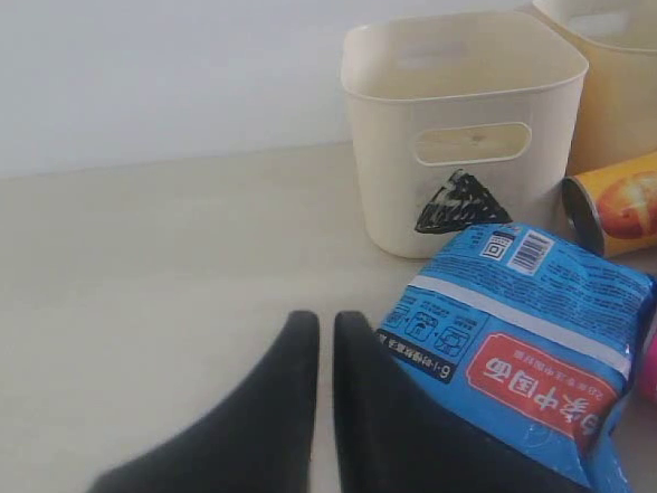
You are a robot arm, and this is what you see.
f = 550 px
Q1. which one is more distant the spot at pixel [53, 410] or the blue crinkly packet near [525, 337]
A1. spot at pixel [53, 410]

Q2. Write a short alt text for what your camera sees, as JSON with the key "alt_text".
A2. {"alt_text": "A blue packet with a red label lies near cream plastic bins and an orange cylindrical item, with dark gripper fingers in the foreground."}

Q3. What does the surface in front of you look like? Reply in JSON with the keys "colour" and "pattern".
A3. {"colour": "pale beige", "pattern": "plain"}

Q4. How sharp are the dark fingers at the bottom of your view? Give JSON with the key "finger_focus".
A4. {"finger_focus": "blurry"}

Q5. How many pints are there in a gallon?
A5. There are eight pints in a gallon.

